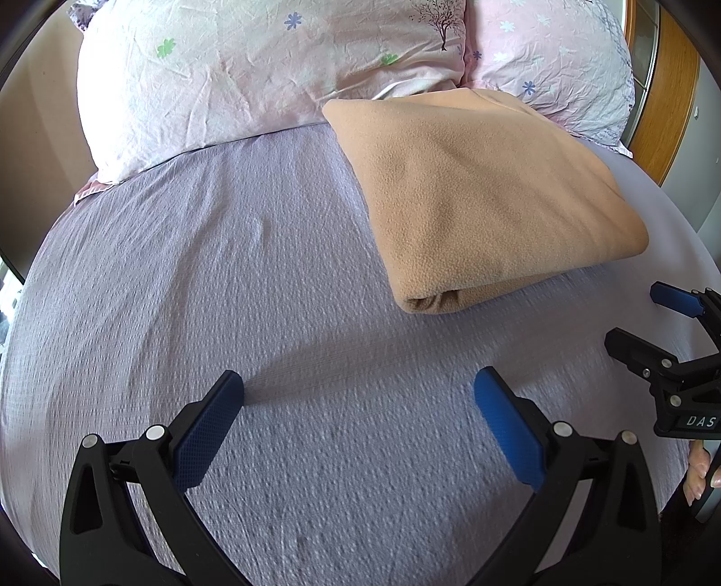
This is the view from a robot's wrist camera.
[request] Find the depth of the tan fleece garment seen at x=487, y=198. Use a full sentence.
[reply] Measured from the camera, the tan fleece garment seen at x=487, y=198 is 109 millimetres away.
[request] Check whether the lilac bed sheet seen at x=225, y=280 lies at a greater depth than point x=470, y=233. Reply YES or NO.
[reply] YES.
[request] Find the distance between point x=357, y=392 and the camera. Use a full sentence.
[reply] Judging by eye, point x=357, y=392 is 115 millimetres from the camera.
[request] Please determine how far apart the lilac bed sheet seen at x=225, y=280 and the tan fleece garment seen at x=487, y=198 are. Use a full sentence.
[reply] The vector from the lilac bed sheet seen at x=225, y=280 to the tan fleece garment seen at x=487, y=198 has a length of 146 millimetres.
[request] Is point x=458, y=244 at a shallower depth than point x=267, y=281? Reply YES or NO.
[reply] YES.
